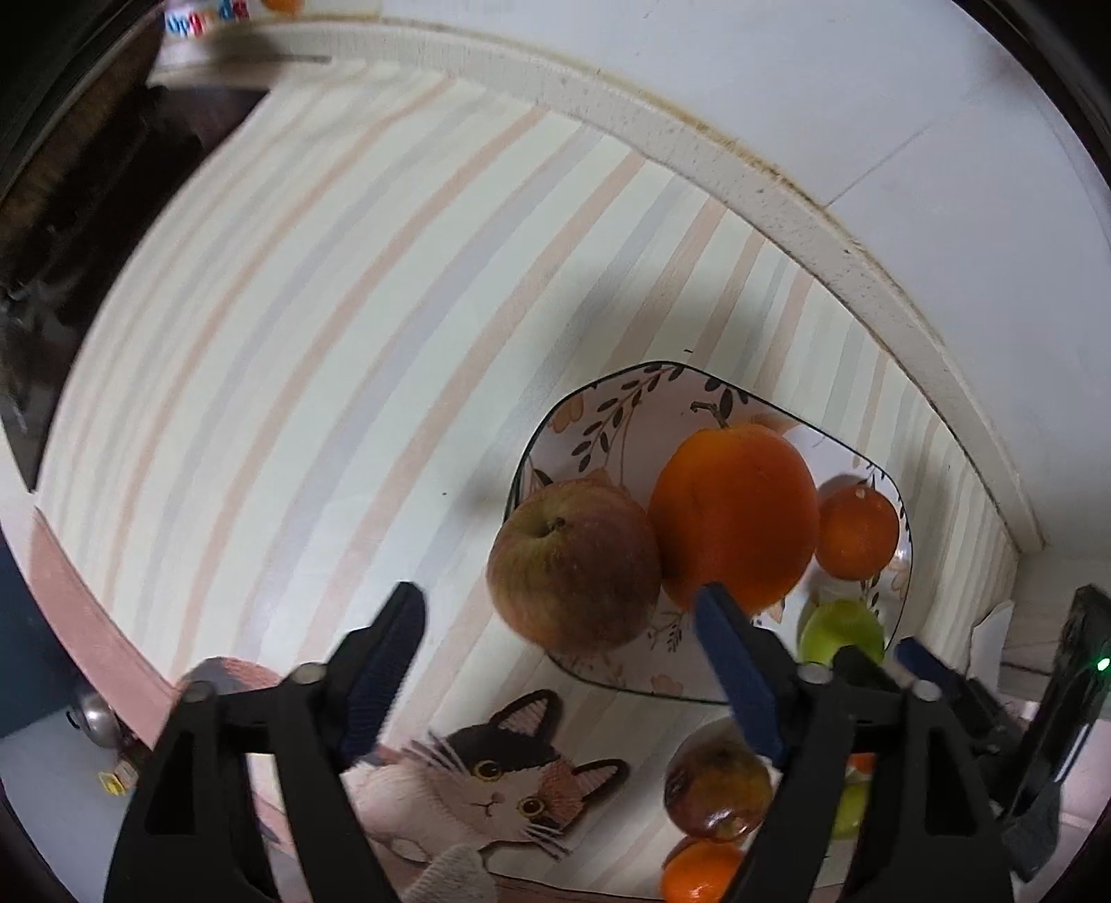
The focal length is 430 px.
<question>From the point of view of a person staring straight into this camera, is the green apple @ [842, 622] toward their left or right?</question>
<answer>left</answer>
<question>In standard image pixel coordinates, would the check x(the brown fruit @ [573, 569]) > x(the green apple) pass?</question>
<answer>no</answer>
